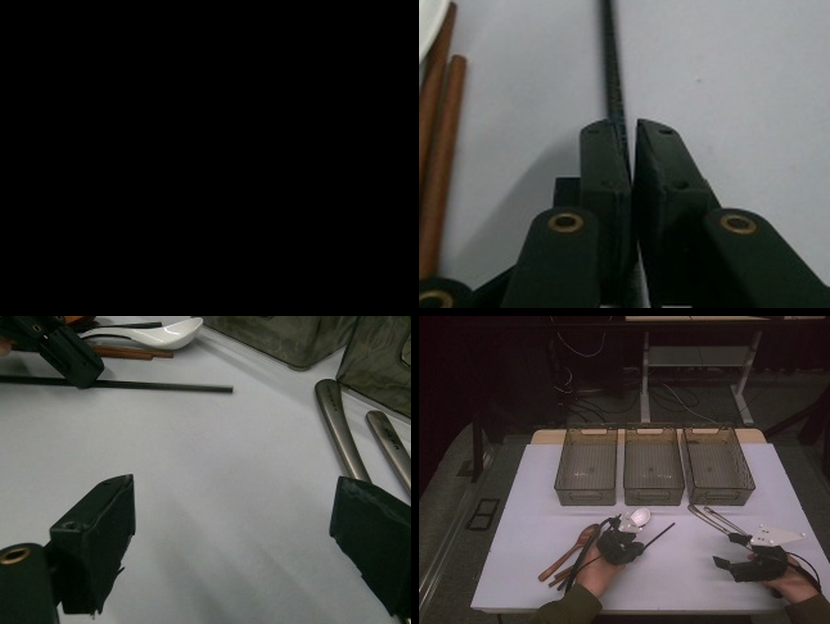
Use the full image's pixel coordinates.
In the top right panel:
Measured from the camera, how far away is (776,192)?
123 mm

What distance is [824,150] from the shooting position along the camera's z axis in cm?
13.0

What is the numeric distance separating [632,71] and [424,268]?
7.8cm

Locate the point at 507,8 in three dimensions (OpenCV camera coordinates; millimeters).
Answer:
(-36, -45, 126)

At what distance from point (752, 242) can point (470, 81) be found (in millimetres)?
87

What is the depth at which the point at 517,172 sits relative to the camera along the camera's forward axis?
0.110 metres

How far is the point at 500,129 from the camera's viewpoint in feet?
0.371

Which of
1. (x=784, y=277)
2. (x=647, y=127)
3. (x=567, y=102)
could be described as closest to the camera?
(x=784, y=277)

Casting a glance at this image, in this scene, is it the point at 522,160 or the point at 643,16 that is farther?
the point at 643,16

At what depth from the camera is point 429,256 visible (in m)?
0.097

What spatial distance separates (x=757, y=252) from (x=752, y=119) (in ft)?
0.235

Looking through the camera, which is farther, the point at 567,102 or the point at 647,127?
the point at 567,102

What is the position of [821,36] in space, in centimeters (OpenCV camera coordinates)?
(6.6, -4.0, 14.5)

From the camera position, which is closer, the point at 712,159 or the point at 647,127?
the point at 647,127

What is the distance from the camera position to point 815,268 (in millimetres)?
118

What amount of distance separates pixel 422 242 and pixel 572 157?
0.043 metres

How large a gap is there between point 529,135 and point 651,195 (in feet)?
0.156

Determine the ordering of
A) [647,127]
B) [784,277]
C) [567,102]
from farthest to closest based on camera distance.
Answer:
[567,102]
[647,127]
[784,277]

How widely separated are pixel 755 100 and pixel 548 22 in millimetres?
68

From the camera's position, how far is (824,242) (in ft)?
0.396

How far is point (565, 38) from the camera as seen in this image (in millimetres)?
126

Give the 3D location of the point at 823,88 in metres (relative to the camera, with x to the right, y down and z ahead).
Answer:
(0.062, -0.021, 0.138)

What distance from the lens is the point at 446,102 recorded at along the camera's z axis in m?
0.109
